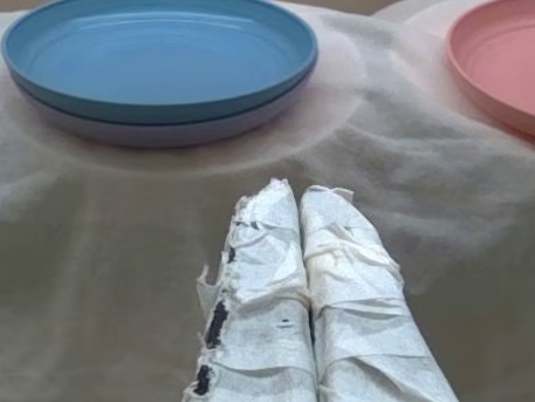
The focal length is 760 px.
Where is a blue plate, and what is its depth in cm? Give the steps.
Pixel: (136, 54)
Opposite edges: (4, 55), (316, 55)
Apparent span = 316 - 4 = 312 px
True span ~ 19.3 cm
Depth = focal length * true span / apparent span = 760 * 19.3 / 312 = 47.0 cm
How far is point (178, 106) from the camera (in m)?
0.404
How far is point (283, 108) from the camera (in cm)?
44.8
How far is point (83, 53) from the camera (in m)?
0.493
